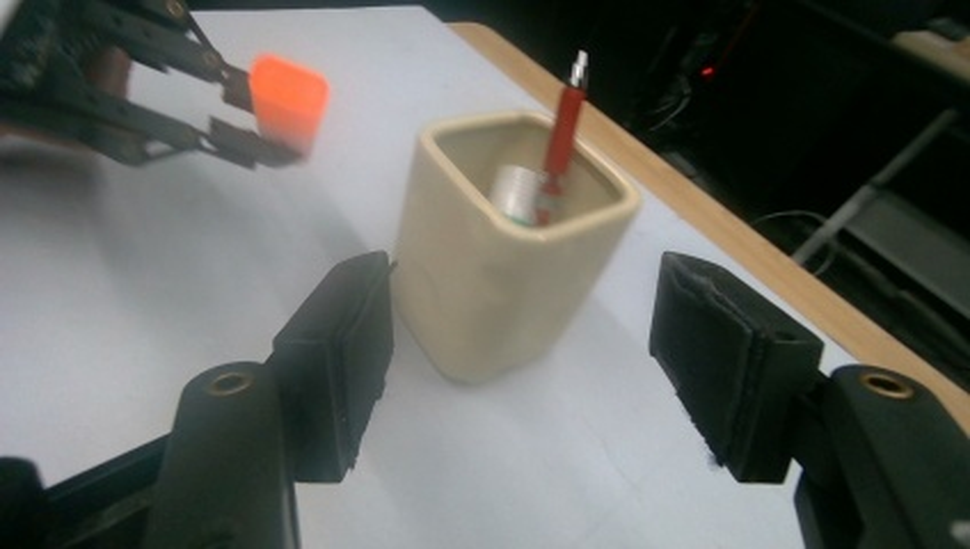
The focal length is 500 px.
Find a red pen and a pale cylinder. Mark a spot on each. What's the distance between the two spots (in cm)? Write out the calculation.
Red pen: pixel (559, 138), depth ≈ 22.6 cm
Pale cylinder: pixel (518, 193), depth ≈ 24.6 cm
Gap across the image ≈ 2.8 cm
Depth gap = 24.6 - 22.6 = 2.0 cm
Total distance = √(gap across the image² + depth gap²) = √(2.8² + 2.0²) = 3.4 cm
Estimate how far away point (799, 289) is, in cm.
42.3
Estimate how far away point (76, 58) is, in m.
0.199
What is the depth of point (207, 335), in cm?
23.8
